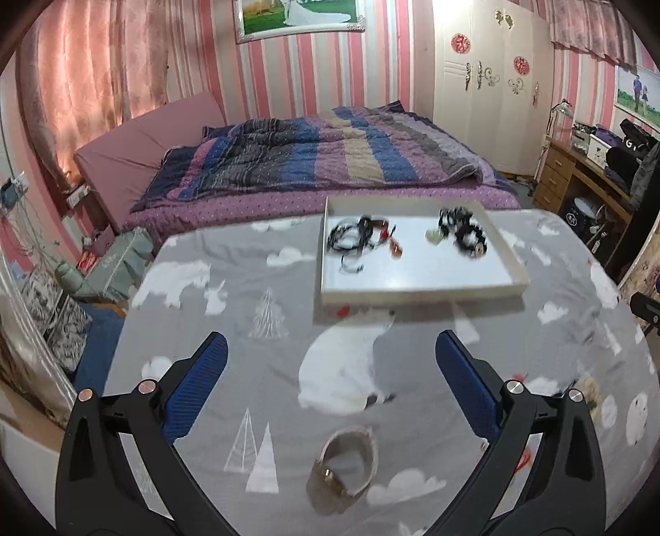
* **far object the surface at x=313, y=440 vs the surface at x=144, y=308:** The surface at x=144, y=308
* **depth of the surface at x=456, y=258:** 40 cm
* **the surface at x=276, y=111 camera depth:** 245 cm
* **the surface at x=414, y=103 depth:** 234 cm
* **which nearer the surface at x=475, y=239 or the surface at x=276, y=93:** The surface at x=475, y=239
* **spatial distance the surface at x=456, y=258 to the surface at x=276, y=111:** 278 cm
